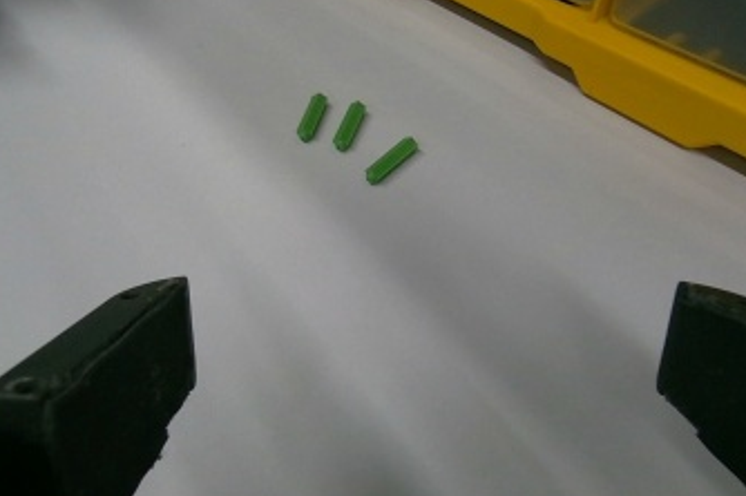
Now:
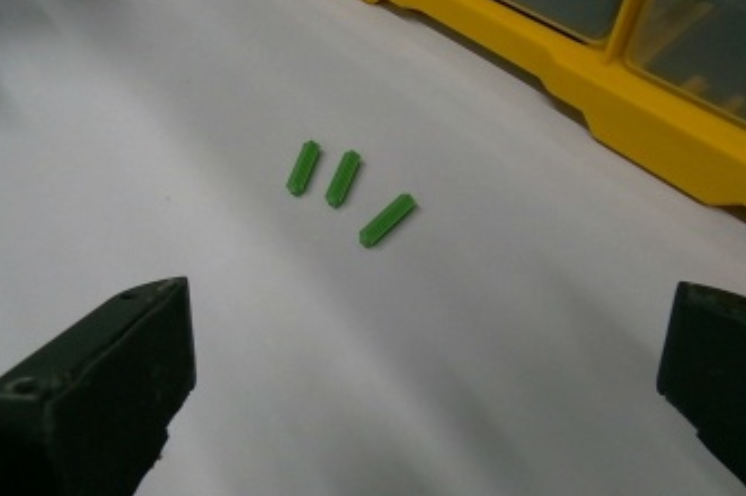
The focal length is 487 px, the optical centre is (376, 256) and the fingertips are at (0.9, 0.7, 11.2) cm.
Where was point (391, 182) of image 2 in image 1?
[395, 129]
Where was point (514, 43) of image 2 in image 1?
[508, 7]
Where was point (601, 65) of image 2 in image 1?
[590, 23]
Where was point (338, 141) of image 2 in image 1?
[344, 96]
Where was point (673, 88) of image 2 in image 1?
[657, 41]
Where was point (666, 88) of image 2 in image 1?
[651, 41]
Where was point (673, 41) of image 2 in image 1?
[655, 2]
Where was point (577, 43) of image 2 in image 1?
[566, 4]
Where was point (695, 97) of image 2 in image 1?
[678, 48]
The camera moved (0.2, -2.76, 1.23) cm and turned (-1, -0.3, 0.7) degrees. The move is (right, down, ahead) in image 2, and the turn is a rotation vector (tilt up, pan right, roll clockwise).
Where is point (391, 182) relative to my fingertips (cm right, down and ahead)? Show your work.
Same point in image 1: (395, 129)
Lens distortion: small
Corrected for the turn = (395, 129) rotated by (1, 0.3, -0.7) degrees = (396, 120)
Parallax in y = 120 - 182 = -62 px
Pixels from centre = 120 - 256 = -136 px
Depth = (focal length · move down - pixels from centre · move ahead) / parallax = (487 · (-2.76) - (-136) · 1.23) / (-62) = (-1344.12 - (-167.28)) / (-62) = -1176.84 / (-62) = 19.0 cm
Right of the camera = (x - centre x) · depth / focal length = (391 - 376) · 19.0 / 487 = 0.6 cm
Down from the camera = (y - centre y) · depth / focal length = (182 - 256) · 19.0 / 487 = -2.9 cm
Offset = (right, down, depth) - fingertips = (0.6, -2.9, 19.0) - (0.9, 0.7, 11.2) = (-0.3, -3.6, 7.8) cm
Between the fingers? no
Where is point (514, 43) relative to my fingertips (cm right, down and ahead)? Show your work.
Same point in image 1: (508, 7)
Lens distortion: small
Corrected for the turn = (508, 7) rotated by (1, 0.3, -0.7) degrees = (509, -6)
Parallax in y = -6 - 43 = -49 px
Pixels from centre = -6 - 256 = -262 px
Depth = (focal length · move down - pixels from centre · move ahead) / parallax = (487 · (-2.76) - (-262) · 1.23) / (-49) = (-1344.12 - (-322.26)) / (-49) = -1021.86 / (-49) = 20.9 cm
Right of the camera = (x - centre x) · depth / focal length = (514 - 376) · 20.9 / 487 = 5.9 cm
Down from the camera = (y - centre y) · depth / focal length = (43 - 256) · 20.9 / 487 = -9.1 cm
Offset = (right, down, depth) - fingertips = (5.9, -9.1, 20.9) - (0.9, 0.7, 11.2) = (5.0, -9.8, 9.7) cm
Between the fingers? no
